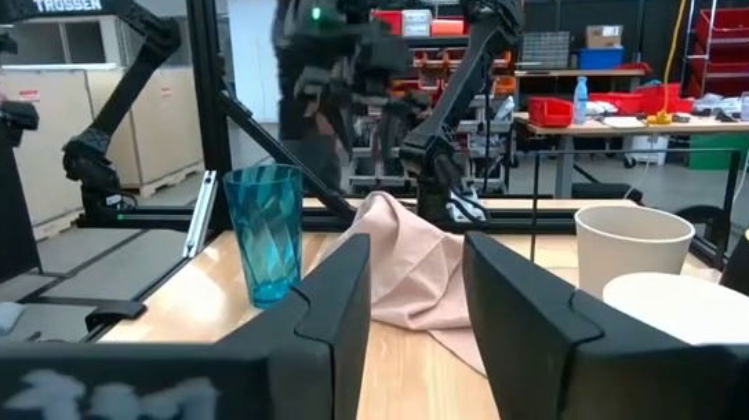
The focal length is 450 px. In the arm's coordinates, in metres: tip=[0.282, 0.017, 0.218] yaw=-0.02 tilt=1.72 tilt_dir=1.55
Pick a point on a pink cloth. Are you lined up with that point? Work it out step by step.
Pink cloth: pixel (418, 296)
Spot straight below the gripper: below the picture
Gap right in the picture ≈ 0.031 m
Gap up in the picture ≈ 0.344 m
Picture right, in the arm's axes = (cos(yaw), sin(yaw)) = (cos(-0.02), sin(-0.02)) = (1.000, -0.020)
Picture up, in the arm's axes = (-sin(yaw), cos(yaw)) = (0.020, 1.000)
Move = gap right * picture right + gap up * picture up = 0.031 * (1.000, -0.020) + 0.344 * (0.020, 1.000) = (0.038, 0.343) m
Target = tip + move = (0.282, 0.017) + (0.038, 0.343) = (0.320, 0.360) m
Length of the move = sqrt(0.038^2 + 0.343^2) = 0.345 m
Lined up (within 0.02 m)? 0.345 >= 0.02, so no
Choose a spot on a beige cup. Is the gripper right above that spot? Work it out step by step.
Beige cup: pixel (654, 245)
Spot straight below the gripper: below the picture
Gap right in the picture ≈ 0.179 m
Gap up in the picture ≈ 0.184 m
Picture right, in the arm's axes = (cos(yaw), sin(yaw)) = (cos(-0.02), sin(-0.02)) = (1.000, -0.020)
Picture up, in the arm's axes = (-sin(yaw), cos(yaw)) = (0.020, 1.000)
Move = gap right * picture right + gap up * picture up = 0.179 * (1.000, -0.020) + 0.184 * (0.020, 1.000) = (0.183, 0.180) m
Target = tip + move = (0.282, 0.017) + (0.183, 0.180) = (0.465, 0.197) m
Length of the move = sqrt(0.183^2 + 0.180^2) = 0.257 m
Lined up (within 0.02 m)? 0.257 >= 0.02, so no
